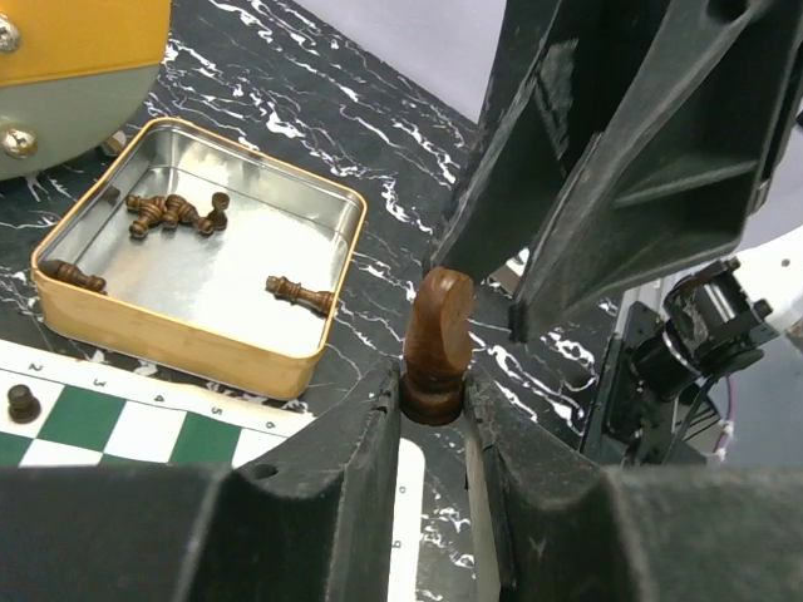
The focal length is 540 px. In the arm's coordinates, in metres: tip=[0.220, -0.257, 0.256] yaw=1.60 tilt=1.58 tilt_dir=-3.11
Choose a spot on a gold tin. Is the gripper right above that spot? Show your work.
Gold tin: pixel (168, 331)
Spot straight below the gripper: (430, 370)
Gap right in the image ~ -0.092 m
Gap up in the image ~ 0.125 m
Image right, in the arm's axes = (cos(yaw), sin(yaw)) = (cos(1.60), sin(1.60)) = (-0.029, 1.000)
Image up, in the arm's axes = (-sin(yaw), cos(yaw)) = (-1.000, -0.029)
Move = gap right * image right + gap up * image up = -0.092 * (-0.029, 1.000) + 0.125 * (-1.000, -0.029) = (-0.122, -0.096) m
Goal = tip + move = (0.220, -0.257) + (-0.122, -0.096) = (0.098, -0.353) m
Length of the move = sqrt((-0.122)**2 + (-0.096)**2) = 0.155 m
Lined up (within 0.02 m)? 0.155 >= 0.02, so no
